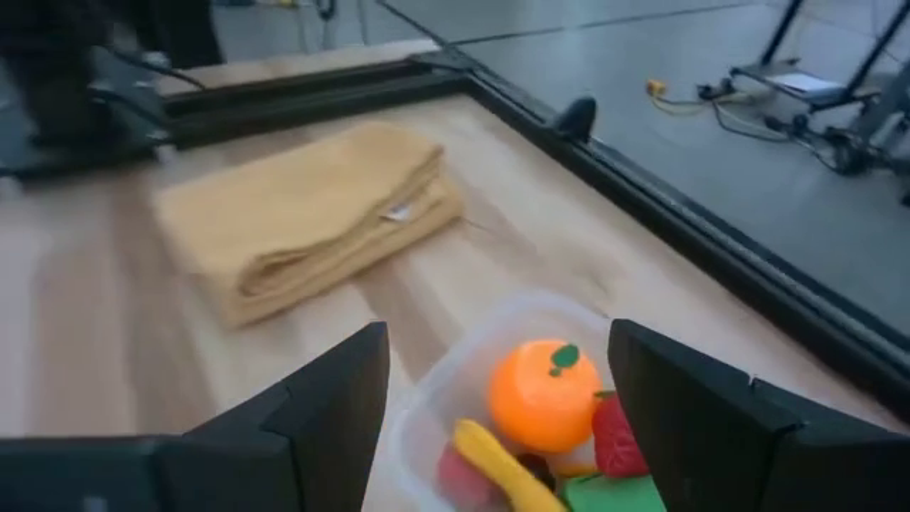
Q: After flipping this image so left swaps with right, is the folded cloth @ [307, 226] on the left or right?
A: right
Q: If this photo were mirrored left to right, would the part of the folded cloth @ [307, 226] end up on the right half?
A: yes
